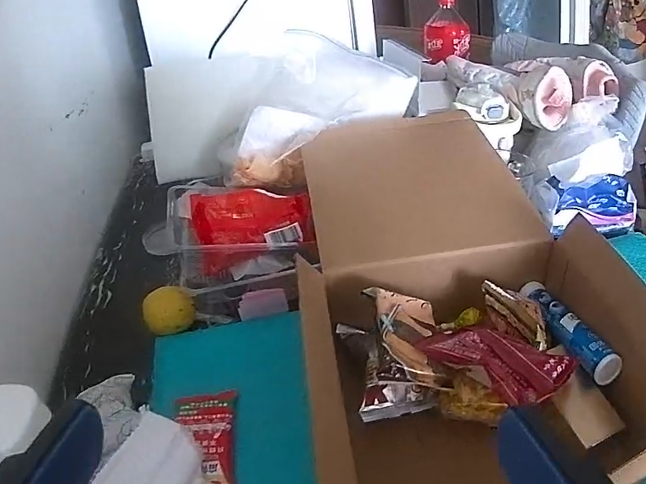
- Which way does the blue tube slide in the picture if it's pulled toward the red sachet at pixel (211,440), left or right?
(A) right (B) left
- (B) left
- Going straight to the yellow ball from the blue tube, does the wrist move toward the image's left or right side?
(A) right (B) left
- (B) left
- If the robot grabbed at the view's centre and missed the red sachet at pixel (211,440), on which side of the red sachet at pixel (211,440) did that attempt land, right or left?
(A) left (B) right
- (B) right
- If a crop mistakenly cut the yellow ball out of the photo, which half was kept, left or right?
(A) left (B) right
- (B) right
